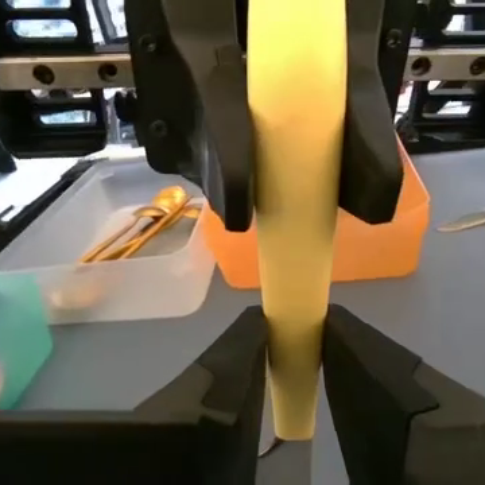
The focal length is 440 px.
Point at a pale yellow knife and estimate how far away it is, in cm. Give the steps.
Position in the image: (290, 202)
Endpoints: (256, 220), (336, 220)
Size in the image = 336 - 256 = 80 px
True size ≈ 1.5 cm
Depth = focal length * true size / size in the image = 440 * 1.5 / 80 = 8.2 cm
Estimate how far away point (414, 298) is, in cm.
34.4
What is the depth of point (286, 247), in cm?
8.4
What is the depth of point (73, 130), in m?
0.154
